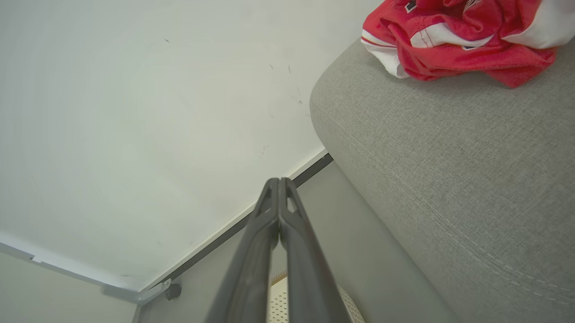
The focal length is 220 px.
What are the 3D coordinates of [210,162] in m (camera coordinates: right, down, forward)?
(-0.249, -0.056, 0.694)

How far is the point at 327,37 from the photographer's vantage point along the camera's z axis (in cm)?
54.8

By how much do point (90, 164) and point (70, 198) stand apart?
169 millimetres

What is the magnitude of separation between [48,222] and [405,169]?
3.586 ft

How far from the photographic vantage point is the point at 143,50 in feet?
1.63

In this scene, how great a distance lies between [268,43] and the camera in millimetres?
534

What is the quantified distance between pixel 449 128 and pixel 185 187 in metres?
0.73

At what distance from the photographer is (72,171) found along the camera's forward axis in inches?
24.79

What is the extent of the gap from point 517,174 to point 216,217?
0.82 m

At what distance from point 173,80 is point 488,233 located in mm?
660

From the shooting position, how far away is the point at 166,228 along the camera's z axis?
815mm

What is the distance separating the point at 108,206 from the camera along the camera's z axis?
0.72 m

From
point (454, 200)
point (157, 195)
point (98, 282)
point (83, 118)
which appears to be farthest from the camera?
point (98, 282)

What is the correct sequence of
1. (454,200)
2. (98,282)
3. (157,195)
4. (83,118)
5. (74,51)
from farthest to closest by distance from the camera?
(98,282)
(157,195)
(83,118)
(74,51)
(454,200)

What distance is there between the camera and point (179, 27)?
0.48 metres

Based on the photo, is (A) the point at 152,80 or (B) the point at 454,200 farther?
(A) the point at 152,80

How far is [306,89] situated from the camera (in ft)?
2.02

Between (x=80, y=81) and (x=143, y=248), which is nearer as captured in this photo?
(x=80, y=81)

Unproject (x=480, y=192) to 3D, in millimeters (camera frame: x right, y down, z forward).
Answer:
(151, 10, 163)

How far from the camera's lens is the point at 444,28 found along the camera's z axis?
178 millimetres

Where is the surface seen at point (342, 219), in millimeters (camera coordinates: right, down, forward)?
(159, 116, 630)

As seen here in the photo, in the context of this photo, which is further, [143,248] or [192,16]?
[143,248]

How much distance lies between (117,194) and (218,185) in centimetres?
33.3
